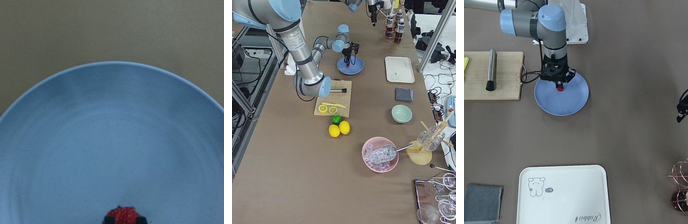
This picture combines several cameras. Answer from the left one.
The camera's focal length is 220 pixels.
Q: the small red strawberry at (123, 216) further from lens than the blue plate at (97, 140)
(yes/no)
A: no
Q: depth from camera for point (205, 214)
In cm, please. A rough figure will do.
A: 18 cm
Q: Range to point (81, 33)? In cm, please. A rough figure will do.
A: 21 cm
